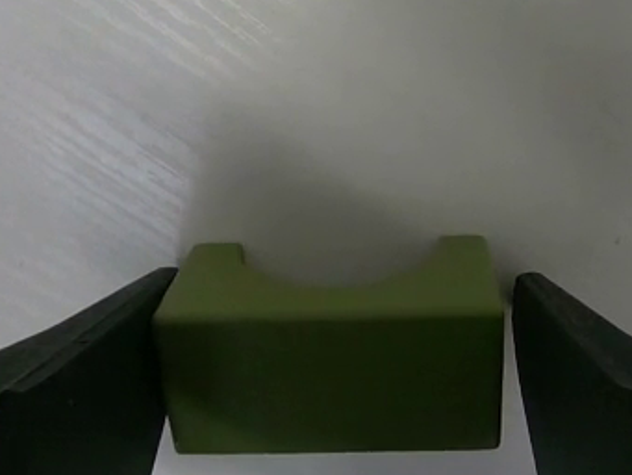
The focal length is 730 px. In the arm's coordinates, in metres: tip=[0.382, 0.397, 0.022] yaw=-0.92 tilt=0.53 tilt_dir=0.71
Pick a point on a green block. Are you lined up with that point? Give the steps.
Green block: pixel (277, 366)
Spot straight below the gripper: (345, 286)
Error right in the image ≈ -0.009 m
Error up in the image ≈ -0.002 m
Image right, in the arm's axes = (cos(yaw), sin(yaw)) = (cos(-0.92), sin(-0.92)) = (0.606, -0.796)
Image up, in the arm's axes = (-sin(yaw), cos(yaw)) = (0.796, 0.606)
Move = error right × image right + error up × image up = -0.009 × (0.606, -0.796) + (-0.002) × (0.796, 0.606) = (-0.007, 0.006) m
Goal = tip + move = (0.382, 0.397) + (-0.007, 0.006) = (0.375, 0.403) m
Distance to move = √((-0.007)² + 0.006²) = 0.009 m
Lined up (within 0.02 m)? 0.009 < 0.02, so yes
